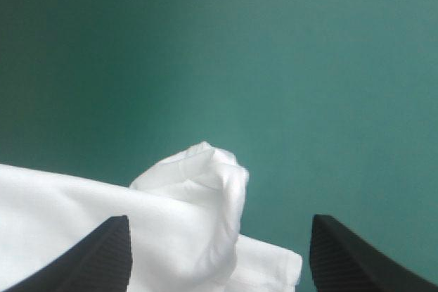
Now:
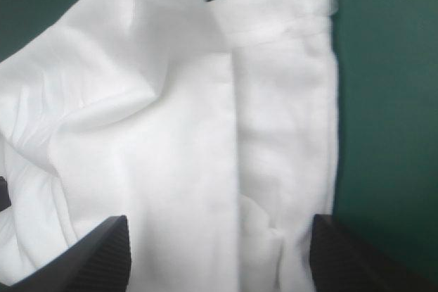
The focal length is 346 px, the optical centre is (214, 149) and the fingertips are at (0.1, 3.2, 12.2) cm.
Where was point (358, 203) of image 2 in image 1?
out of view
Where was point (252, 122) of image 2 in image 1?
out of view
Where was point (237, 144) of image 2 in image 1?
out of view
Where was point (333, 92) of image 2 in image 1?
out of view
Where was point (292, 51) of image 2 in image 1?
out of view
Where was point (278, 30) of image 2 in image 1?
[261, 281]
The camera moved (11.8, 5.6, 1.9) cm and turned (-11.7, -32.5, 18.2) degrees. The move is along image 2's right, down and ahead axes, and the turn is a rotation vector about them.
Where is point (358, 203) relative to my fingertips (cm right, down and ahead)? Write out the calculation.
Same point in image 1: out of view, so can't triangulate
Depth ≈ 12.0 cm
Right of the camera = (x − centre x) × depth ÷ focal length = (358 − 214) × 12.0 ÷ 346 = 5.0 cm
Down from the camera = (y − centre y) × depth ÷ focal length = (203 − 149) × 12.0 ÷ 346 = 1.9 cm
From the fingertips = (right, down, depth) − fingertips = (5.0, 1.9, 12.0) − (0.1, 3.2, 12.2) = (4.9, -1.3, -0.2) cm
Between the fingers? maybe
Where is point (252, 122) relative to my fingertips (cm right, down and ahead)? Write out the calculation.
Same point in image 1: out of view, so can't triangulate
Depth ≈ 14.2 cm
Right of the camera = (x − centre x) × depth ÷ focal length = (252 − 214) × 14.2 ÷ 346 = 1.6 cm
Down from the camera = (y − centre y) × depth ÷ focal length = (122 − 149) × 14.2 ÷ 346 = -1.1 cm
From the fingertips = (right, down, depth) − fingertips = (1.6, -1.1, 14.2) − (0.1, 3.2, 12.2) = (1.5, -4.3, 2.0) cm
Between the fingers? no
